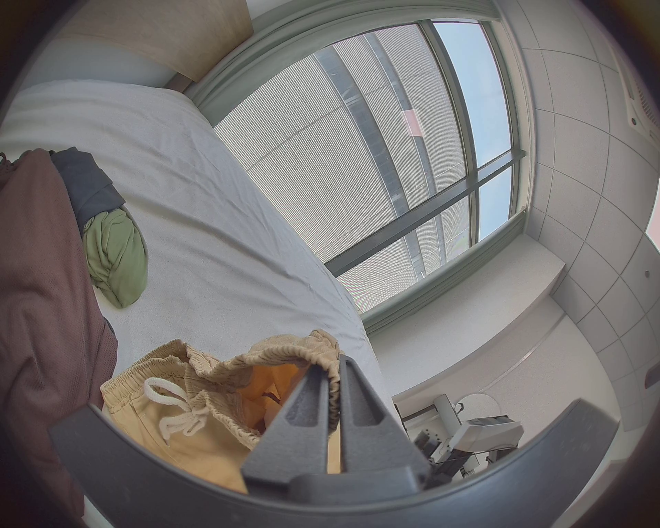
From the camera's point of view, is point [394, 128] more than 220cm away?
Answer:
No.
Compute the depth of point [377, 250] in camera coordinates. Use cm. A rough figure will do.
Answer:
146cm.
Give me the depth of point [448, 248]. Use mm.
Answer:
1719mm.
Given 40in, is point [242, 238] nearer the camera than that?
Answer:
Yes.
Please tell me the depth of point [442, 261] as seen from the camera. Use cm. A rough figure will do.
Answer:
180cm.
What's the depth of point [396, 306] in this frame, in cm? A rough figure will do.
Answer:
182cm.
